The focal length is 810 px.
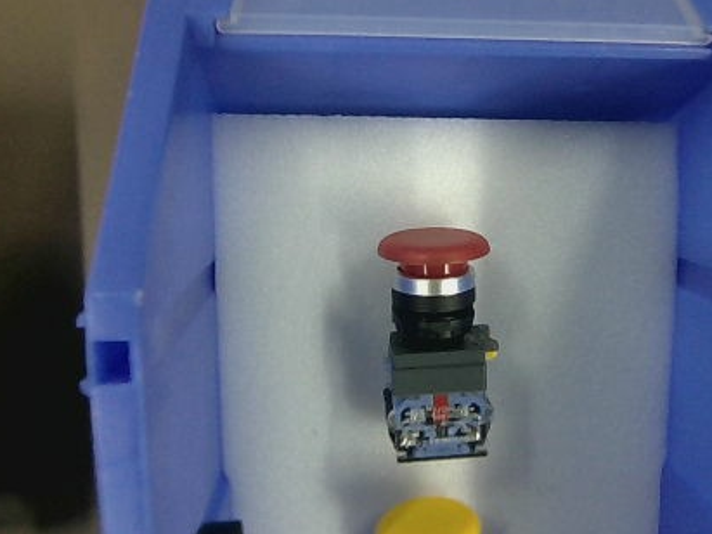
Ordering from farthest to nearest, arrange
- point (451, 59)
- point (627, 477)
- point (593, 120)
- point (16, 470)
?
1. point (16, 470)
2. point (627, 477)
3. point (593, 120)
4. point (451, 59)

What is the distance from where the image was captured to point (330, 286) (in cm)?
30.0

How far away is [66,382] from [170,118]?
0.15m

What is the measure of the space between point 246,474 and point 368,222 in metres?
0.11

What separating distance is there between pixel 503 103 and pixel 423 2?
4.9cm

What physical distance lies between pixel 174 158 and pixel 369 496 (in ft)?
0.52

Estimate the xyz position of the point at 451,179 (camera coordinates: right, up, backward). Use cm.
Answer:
(3.5, 3.2, -29.4)

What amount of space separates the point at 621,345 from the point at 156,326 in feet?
0.60

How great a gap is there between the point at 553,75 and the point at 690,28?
4.6 cm

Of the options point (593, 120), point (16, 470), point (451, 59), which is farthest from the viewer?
point (16, 470)

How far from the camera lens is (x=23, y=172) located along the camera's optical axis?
0.32 meters

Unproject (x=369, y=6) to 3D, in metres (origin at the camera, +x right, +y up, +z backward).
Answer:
(0.004, 0.083, -0.256)

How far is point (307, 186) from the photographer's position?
0.29 metres

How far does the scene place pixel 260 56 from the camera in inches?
10.02

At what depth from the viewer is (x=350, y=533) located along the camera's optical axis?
0.32 meters

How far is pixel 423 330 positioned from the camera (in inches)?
10.69

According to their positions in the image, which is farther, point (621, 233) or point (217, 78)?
point (621, 233)

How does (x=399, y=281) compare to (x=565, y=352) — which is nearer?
(x=399, y=281)

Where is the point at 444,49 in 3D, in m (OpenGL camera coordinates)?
(0.028, 0.069, -0.253)

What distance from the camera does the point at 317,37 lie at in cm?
25.0

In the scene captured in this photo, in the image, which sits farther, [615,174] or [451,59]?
[615,174]

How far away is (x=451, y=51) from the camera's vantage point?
0.25 m

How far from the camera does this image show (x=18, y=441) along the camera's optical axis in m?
0.34
